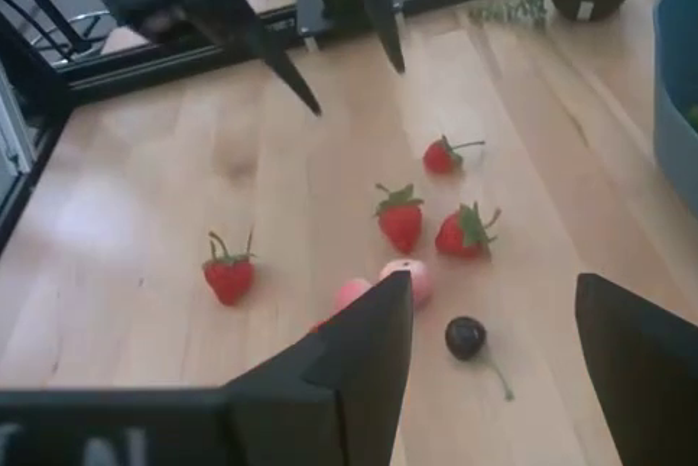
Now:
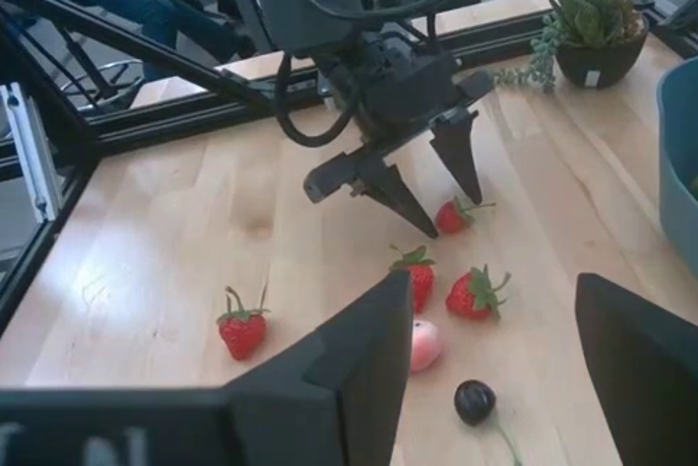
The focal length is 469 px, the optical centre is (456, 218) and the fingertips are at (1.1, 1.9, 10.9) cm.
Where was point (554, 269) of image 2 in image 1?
[545, 206]
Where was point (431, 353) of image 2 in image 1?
[421, 293]
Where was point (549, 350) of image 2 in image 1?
[541, 287]
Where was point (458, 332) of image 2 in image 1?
[448, 269]
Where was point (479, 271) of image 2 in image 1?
[468, 208]
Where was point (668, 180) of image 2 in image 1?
[664, 109]
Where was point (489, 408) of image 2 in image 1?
[480, 343]
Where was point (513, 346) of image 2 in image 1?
[504, 282]
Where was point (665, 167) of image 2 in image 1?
[661, 95]
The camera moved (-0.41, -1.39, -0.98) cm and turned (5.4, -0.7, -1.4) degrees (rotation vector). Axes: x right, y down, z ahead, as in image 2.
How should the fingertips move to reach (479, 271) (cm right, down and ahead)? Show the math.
In image 1: (468, 208)
Lens distortion: small
Corrected for the turn = (468, 208) rotated by (-5.4, 0.7, 1.4) degrees = (473, 253)
Parallax in y = 253 - 271 = -18 px
Pixels from centre = 253 - 218 = 35 px
Depth = (focal length * move down - pixels from centre * move ahead) / parallax = (469 * (-1.39) - 35 * (-0.98)) / (-18) = (-651.91 - (-34.3)) / (-18) = -617.61 / (-18) = 34.3 cm
Right of the camera = (x - centre x) * depth / focal length = (479 - 456) * 34.3 / 469 = 1.7 cm
Down from the camera = (y - centre y) * depth / focal length = (271 - 218) * 34.3 / 469 = 3.9 cm
From the fingertips = (right, down, depth) - fingertips = (1.7, 3.9, 34.3) - (1.1, 1.9, 10.9) = (0.6, 2.0, 23.4) cm
Between the fingers? no
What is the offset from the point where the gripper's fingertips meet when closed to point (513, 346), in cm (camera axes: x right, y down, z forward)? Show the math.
In image 1: (504, 282)
Lens distortion: small
Corrected for the turn = (504, 282) rotated by (-5.4, 0.7, 1.4) degrees = (509, 329)
Parallax in y = 329 - 346 = -17 px
Pixels from centre = 329 - 218 = 111 px
Depth = (focal length * move down - pixels from centre * move ahead) / parallax = (469 * (-1.39) - 111 * (-0.98)) / (-17) = (-651.91 - (-108.78)) / (-17) = -543.13 / (-17) = 31.9 cm
Right of the camera = (x - centre x) * depth / focal length = (513 - 456) * 31.9 / 469 = 3.9 cm
Down from the camera = (y - centre y) * depth / focal length = (346 - 218) * 31.9 / 469 = 8.7 cm
From the fingertips = (right, down, depth) - fingertips = (3.9, 8.7, 31.9) - (1.1, 1.9, 10.9) = (2.8, 6.8, 21.0) cm
Between the fingers? no
